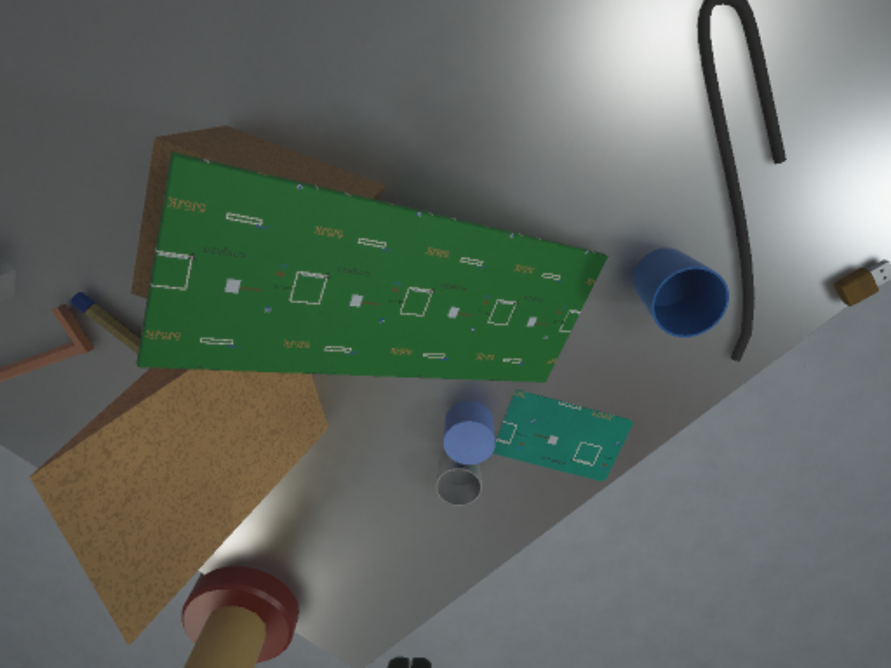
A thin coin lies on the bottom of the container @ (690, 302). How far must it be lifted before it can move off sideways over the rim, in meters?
0.04
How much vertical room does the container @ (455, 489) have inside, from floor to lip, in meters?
0.02
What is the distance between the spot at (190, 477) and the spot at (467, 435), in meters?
0.16
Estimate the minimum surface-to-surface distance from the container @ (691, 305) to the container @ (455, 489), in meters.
0.15
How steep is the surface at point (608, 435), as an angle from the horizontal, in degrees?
0
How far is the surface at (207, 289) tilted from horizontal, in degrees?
31
